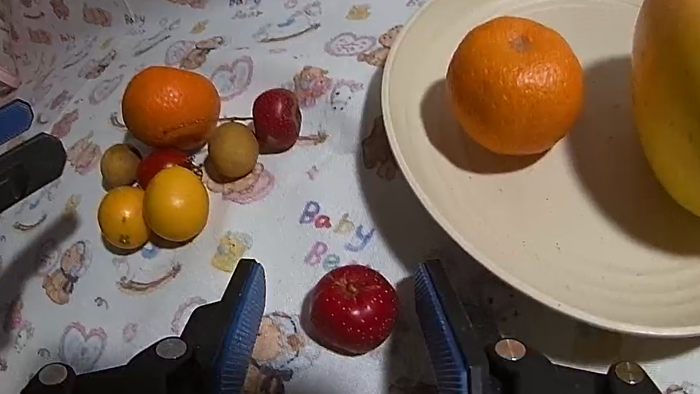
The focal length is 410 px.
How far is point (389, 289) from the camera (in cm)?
12.0
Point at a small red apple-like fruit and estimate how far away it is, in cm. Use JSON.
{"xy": [352, 307], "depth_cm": 11.4}
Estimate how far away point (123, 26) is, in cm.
35.3
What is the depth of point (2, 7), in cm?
39.0
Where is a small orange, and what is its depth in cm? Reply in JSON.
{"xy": [515, 85], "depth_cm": 12.0}
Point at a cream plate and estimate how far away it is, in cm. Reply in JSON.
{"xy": [573, 247], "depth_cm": 11.8}
